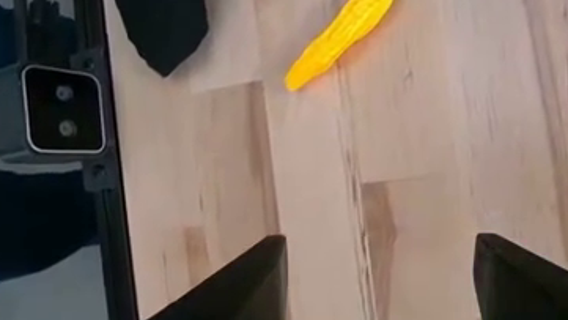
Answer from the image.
- the yellow corn alignment move from the gripper's centerline: left: 0.0 inches, then up: 1.6 inches
- gripper advance to level with the yellow corn: 5.3 inches
